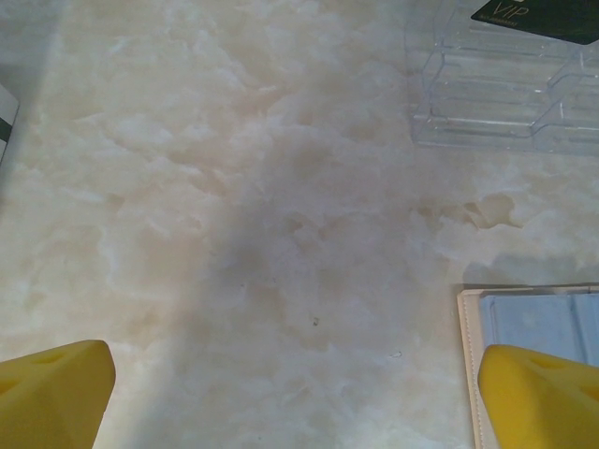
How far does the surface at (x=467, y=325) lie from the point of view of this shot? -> 249 millimetres
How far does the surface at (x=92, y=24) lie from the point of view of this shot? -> 279 millimetres
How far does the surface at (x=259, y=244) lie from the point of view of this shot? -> 250 millimetres
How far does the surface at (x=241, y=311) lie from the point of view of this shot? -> 238 millimetres
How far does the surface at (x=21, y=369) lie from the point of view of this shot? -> 74 millimetres
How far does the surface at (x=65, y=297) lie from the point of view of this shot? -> 230 millimetres
